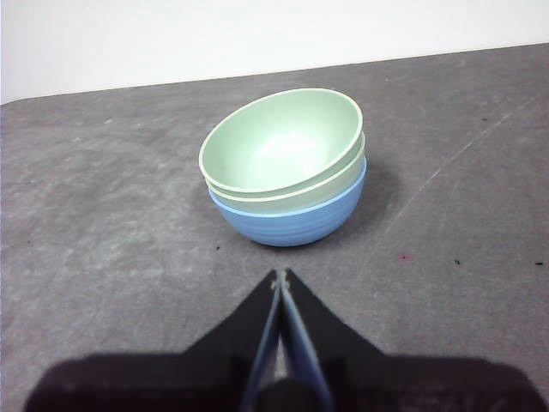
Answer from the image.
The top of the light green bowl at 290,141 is 0.095 m above the table.
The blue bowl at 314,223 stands 0.051 m high.
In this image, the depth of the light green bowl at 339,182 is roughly 0.279 m.
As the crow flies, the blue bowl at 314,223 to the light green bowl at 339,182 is 0.036 m.
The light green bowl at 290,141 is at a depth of 0.383 m.
